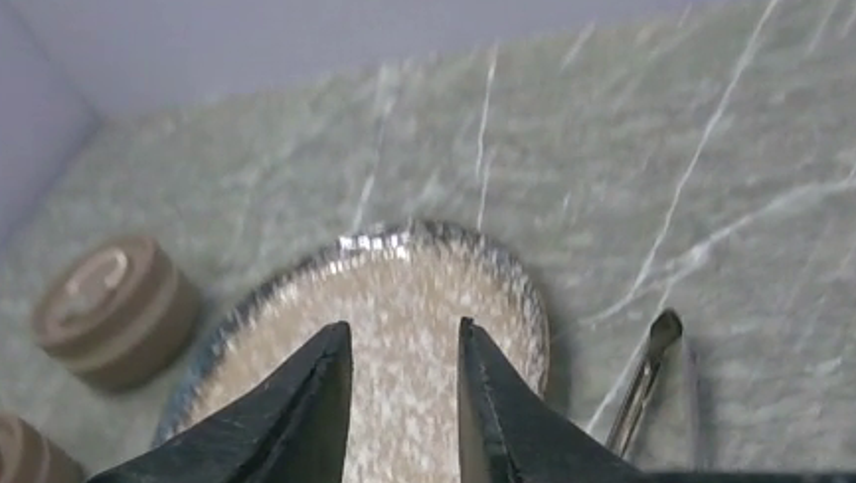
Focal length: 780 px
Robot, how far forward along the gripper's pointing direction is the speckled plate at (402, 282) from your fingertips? Looks like 24.6 cm.
